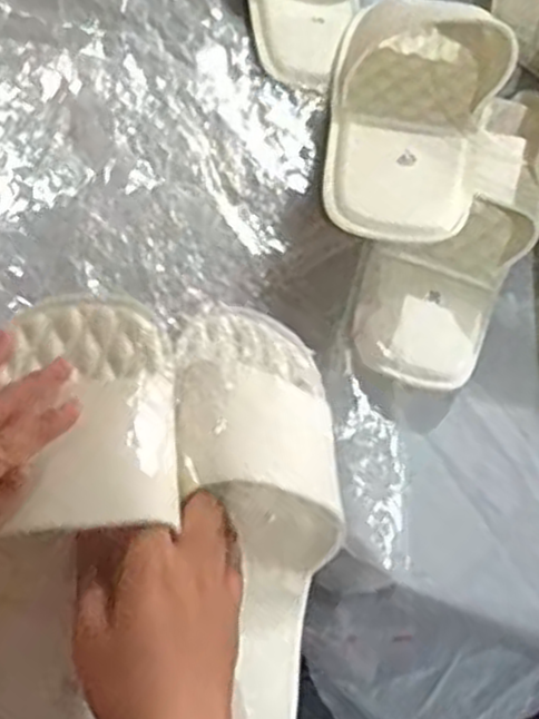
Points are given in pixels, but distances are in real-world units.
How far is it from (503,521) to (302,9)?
39.1cm

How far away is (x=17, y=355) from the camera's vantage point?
0.43 metres

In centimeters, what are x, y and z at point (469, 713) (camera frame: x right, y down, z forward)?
(13.1, 23.9, 61.7)

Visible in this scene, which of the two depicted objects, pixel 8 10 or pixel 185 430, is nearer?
pixel 185 430

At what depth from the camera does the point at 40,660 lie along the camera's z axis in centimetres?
41.2

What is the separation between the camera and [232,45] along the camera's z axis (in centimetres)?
62.2

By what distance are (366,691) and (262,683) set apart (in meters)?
0.16

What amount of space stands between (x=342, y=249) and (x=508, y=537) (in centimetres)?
20.1

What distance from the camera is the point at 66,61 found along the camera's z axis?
1.863 feet

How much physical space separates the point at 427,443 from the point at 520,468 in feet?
0.18

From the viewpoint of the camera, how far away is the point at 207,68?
60.6cm

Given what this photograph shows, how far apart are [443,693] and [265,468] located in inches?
10.75

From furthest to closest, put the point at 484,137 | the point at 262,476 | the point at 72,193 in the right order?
the point at 484,137 → the point at 72,193 → the point at 262,476

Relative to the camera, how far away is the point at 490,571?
0.52 metres

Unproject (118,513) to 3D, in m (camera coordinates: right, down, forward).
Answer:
(-0.070, 0.071, 0.395)

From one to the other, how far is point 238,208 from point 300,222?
0.04m

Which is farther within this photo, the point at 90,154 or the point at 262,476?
the point at 90,154

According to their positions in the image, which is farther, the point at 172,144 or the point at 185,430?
the point at 172,144

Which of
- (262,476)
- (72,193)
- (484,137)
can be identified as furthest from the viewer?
(484,137)

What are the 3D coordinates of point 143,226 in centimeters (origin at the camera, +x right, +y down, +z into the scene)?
(-8.1, -8.5, 54.6)

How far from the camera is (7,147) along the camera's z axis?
0.51m

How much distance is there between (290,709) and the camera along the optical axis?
44.7cm

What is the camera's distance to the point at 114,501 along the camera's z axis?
0.40m
